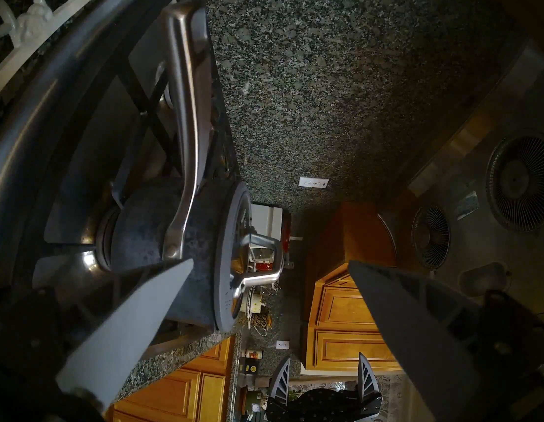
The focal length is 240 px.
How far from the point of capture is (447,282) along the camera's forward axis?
2.108ft

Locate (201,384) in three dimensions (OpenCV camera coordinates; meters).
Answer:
(-0.424, 1.060, 1.366)

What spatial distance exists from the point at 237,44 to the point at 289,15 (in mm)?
120

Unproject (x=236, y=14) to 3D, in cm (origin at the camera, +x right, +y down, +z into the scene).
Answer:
(-6.6, -36.2, 39.0)

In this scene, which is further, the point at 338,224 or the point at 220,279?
the point at 338,224

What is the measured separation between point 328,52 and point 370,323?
1867mm

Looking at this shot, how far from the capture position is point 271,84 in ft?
1.768

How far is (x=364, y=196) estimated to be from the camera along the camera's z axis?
1.021 meters

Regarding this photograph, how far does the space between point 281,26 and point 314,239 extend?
56.28 inches

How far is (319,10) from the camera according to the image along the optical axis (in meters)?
0.372

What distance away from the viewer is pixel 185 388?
4.417 ft

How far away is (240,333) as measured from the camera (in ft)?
5.437

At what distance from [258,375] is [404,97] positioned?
2193mm

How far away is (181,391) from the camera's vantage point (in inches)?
52.60

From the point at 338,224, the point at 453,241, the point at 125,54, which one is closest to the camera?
the point at 125,54

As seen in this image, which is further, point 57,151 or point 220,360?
point 220,360

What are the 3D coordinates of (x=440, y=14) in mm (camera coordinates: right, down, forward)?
(304, -349, 332)

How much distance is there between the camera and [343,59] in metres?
0.461

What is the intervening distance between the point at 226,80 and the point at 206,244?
48.9cm

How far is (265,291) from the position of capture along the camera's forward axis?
6.967 ft

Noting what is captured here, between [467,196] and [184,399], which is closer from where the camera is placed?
[467,196]

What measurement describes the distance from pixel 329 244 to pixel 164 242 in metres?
1.192

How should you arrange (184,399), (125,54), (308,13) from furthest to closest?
(184,399), (308,13), (125,54)
